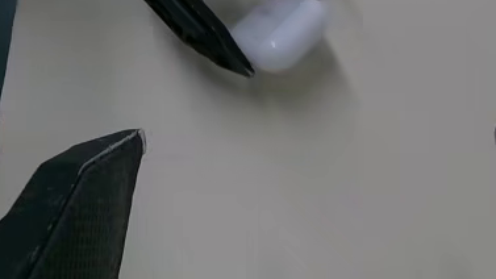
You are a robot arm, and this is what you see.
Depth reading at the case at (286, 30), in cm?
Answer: about 27.2cm
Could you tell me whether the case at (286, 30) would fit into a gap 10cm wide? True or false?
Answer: true
